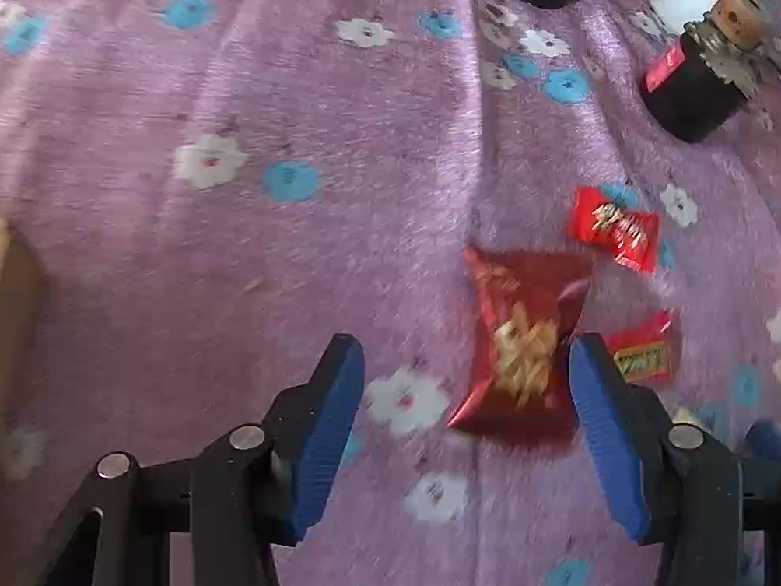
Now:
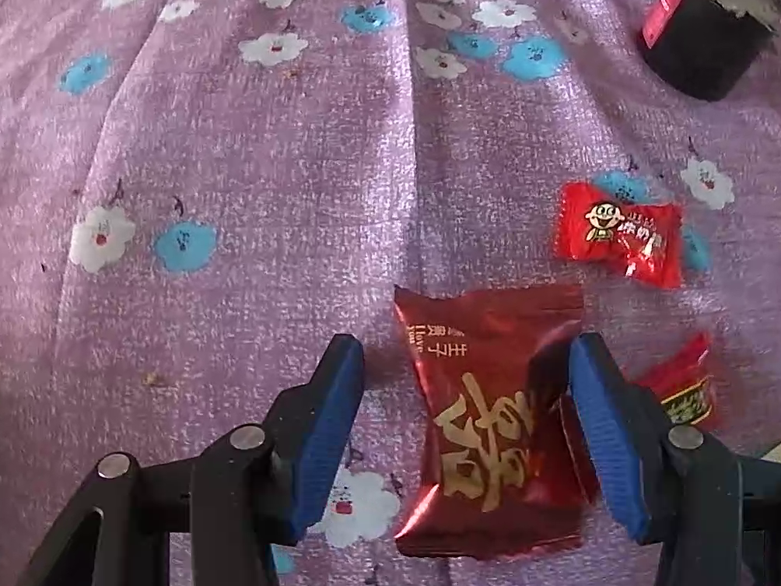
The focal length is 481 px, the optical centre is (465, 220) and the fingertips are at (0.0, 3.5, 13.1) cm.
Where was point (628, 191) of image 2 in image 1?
[624, 199]
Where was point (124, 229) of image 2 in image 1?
[236, 158]
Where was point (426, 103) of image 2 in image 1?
[488, 105]
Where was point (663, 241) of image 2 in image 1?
[646, 239]
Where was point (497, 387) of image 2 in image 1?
[536, 315]
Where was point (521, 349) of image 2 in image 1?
[552, 293]
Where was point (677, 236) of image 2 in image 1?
[656, 238]
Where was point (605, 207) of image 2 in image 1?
[608, 207]
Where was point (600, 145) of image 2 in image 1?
[606, 162]
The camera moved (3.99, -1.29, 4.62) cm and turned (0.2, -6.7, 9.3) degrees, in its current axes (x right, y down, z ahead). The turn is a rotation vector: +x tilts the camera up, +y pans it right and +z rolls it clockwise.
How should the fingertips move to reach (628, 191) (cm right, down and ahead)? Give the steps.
Same point in image 1: (624, 199)
Lens distortion: small
With the camera's turn undone = (624, 199) rotated by (-0.2, 6.7, -9.3) degrees = (683, 168)
Parallax in x = 683 - 628 = 55 px
Pixels from centre = 683 - 465 = 218 px
Depth = (focal length * move right - pixels from centre * move ahead) / parallax = (481 * 3.99 - 218 * 4.62) / 55 = (1919.19 - 1007.16) / 55 = 912.03 / 55 = 16.6 cm
Right of the camera ~ 5.8 cm
Down from the camera ~ -1.1 cm
From the fingertips = (right, down, depth) - fingertips = (5.8, -1.1, 16.6) - (0.0, 3.5, 13.1) = (5.8, -4.6, 3.5) cm
Between the fingers? no
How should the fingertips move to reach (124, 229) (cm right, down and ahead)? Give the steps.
Same point in image 1: (236, 158)
Lens distortion: too large to triangulate
Depth by eye ~ 12.5 cm
Right of the camera ~ -10.9 cm
Down from the camera ~ 0.3 cm
From the fingertips = (right, down, depth) - fingertips = (-10.9, 0.3, 12.5) - (0.0, 3.5, 13.1) = (-10.9, -3.2, -0.6) cm
Between the fingers? no
